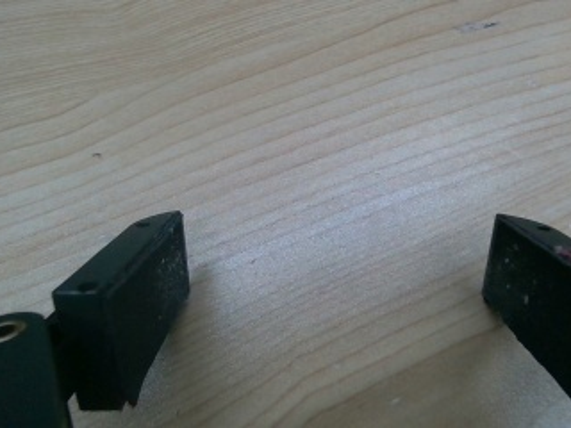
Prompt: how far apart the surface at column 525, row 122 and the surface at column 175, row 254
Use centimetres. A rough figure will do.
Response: 12 centimetres

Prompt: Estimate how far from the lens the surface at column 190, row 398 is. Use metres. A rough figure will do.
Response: 0.09 metres

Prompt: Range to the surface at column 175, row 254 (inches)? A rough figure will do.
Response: 3 inches

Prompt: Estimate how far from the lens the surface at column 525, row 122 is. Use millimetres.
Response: 130 millimetres

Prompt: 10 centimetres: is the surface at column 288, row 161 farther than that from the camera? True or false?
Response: true

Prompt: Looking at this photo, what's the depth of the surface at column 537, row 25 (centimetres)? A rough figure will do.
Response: 15 centimetres

